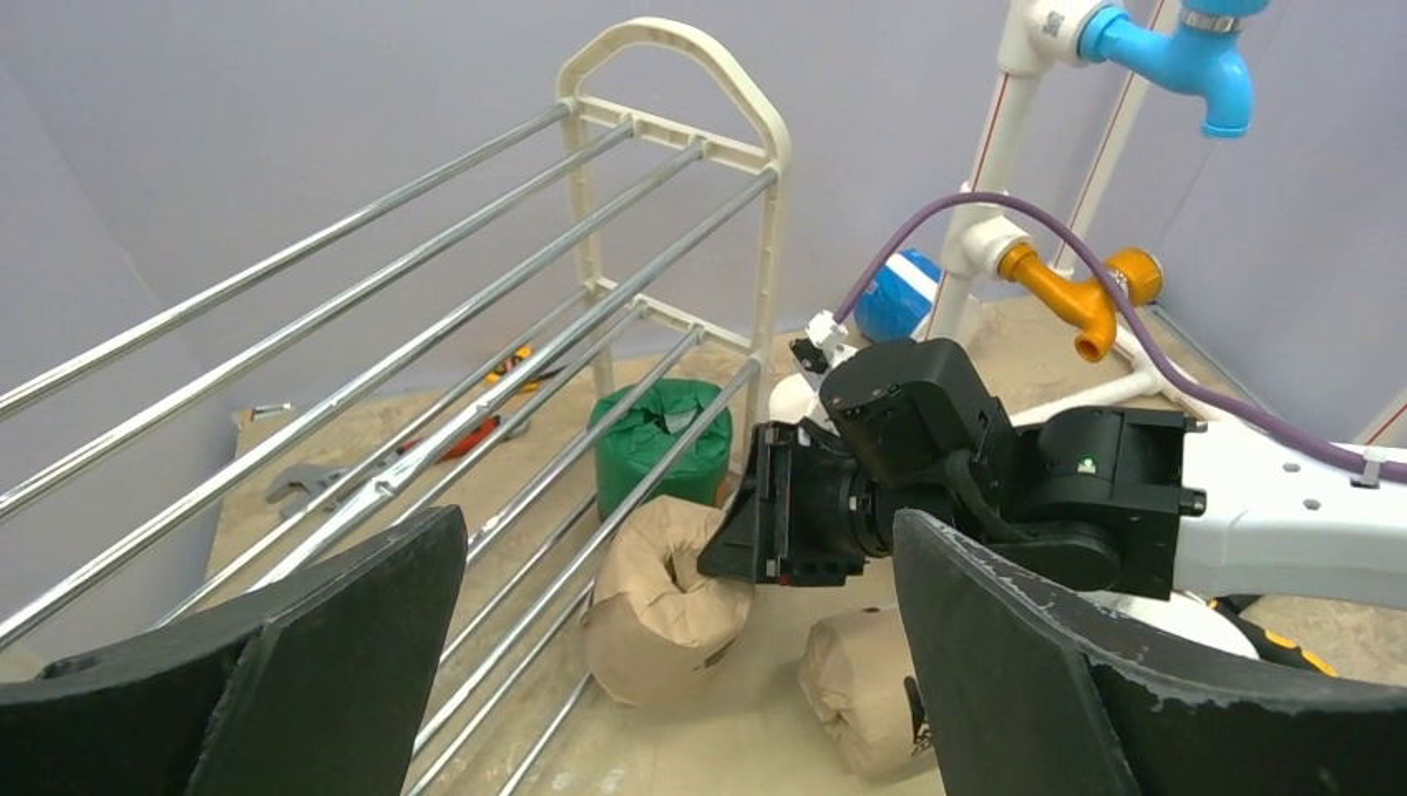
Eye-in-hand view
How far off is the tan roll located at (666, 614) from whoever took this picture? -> 46.1 centimeters
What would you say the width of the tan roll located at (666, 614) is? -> 10.1 centimeters
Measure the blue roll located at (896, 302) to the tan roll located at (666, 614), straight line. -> 47.7 centimeters
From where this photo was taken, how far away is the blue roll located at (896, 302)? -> 79.6 centimeters
